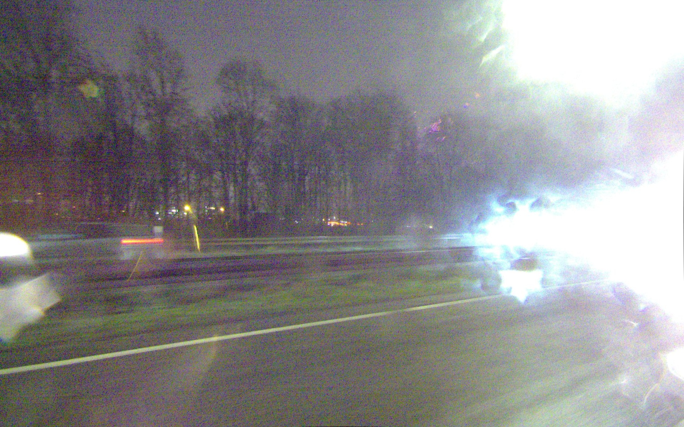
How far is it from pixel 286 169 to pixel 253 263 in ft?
64.4

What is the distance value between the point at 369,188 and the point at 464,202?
9493 millimetres

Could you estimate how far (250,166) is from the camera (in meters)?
39.0

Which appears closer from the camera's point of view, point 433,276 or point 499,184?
point 433,276

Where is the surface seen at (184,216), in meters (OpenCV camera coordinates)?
(-13.73, 0.04, 30.14)

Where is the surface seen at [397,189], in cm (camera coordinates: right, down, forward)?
(590, -291, 3915)

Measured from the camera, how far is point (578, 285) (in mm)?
7636

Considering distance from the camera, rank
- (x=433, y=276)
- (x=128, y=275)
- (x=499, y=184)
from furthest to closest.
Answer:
(x=499, y=184) → (x=433, y=276) → (x=128, y=275)

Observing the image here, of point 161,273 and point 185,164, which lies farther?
point 185,164

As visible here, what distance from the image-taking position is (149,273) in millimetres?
5112

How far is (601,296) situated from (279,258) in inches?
240

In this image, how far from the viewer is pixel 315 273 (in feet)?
25.3

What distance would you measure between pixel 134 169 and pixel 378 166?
34064mm

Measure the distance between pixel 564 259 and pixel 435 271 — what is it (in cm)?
514

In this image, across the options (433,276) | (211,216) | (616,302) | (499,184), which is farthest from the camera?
(499,184)

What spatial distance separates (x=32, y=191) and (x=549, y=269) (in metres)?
20.7

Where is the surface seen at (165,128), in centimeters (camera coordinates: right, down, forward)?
(-1374, -643, 2692)

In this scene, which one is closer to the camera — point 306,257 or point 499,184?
point 306,257

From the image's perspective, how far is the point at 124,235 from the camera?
34.6 ft

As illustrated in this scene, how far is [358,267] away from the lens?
23.9ft

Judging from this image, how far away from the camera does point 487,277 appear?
8.20 m

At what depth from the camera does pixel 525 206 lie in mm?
40179

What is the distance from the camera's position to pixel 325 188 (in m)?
22.9
